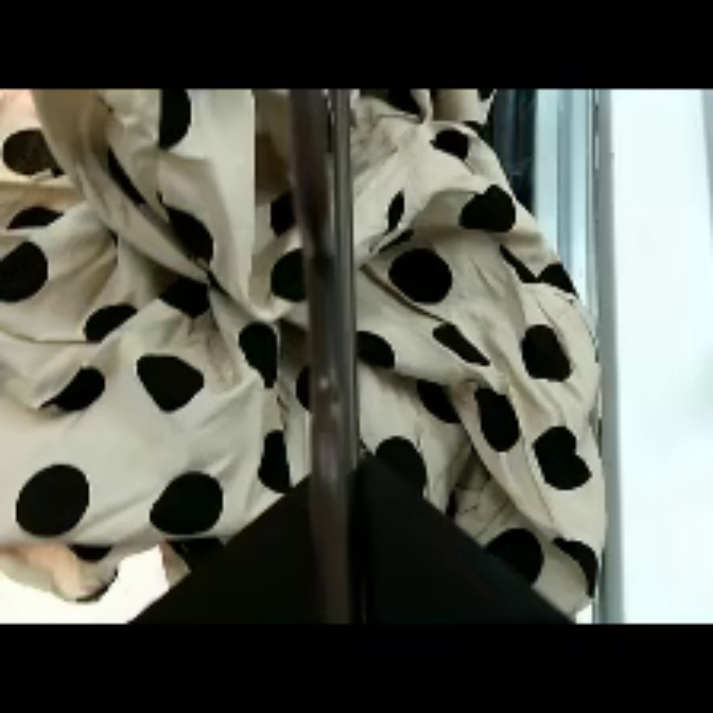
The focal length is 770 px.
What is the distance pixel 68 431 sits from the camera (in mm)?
285

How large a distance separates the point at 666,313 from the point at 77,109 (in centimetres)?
28.8

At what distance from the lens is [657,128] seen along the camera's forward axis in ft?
1.393

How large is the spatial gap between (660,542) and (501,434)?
105 millimetres

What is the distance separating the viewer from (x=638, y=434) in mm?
359

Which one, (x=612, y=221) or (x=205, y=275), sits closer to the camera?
(x=205, y=275)

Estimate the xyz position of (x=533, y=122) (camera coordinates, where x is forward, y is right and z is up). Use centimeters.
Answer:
(42.1, 11.0, 13.5)

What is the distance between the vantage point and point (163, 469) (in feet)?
0.908

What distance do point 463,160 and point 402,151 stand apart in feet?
0.110

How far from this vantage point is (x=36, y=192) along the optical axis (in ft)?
1.103

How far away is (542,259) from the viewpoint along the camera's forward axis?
0.330 meters

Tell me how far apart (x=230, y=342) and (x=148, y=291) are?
1.66 inches

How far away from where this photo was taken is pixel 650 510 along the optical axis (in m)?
0.346

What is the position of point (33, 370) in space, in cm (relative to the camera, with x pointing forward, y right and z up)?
(29.4, -11.5, -0.1)

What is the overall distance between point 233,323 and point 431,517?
0.214 meters

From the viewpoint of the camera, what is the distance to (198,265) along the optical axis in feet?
0.950

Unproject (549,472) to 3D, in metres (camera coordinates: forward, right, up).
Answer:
(0.301, 0.085, -0.041)

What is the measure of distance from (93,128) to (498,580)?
254mm

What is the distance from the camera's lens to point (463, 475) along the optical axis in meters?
0.319

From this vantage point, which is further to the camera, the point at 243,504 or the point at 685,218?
the point at 685,218
